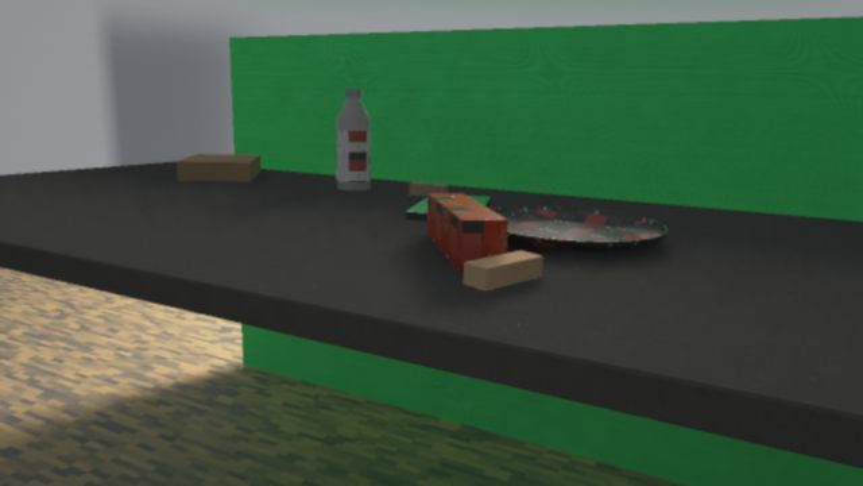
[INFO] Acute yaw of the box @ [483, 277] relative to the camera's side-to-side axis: 42 deg
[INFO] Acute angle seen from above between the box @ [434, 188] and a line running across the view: 28 deg
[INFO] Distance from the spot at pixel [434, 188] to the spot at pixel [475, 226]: 48.9 centimetres
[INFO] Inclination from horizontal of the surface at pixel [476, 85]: 90 deg
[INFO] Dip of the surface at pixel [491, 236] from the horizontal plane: 90 deg
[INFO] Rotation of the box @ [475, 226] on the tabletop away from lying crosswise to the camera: 79 deg
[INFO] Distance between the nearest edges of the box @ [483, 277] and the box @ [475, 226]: 0.8 centimetres
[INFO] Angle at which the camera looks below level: 13 deg
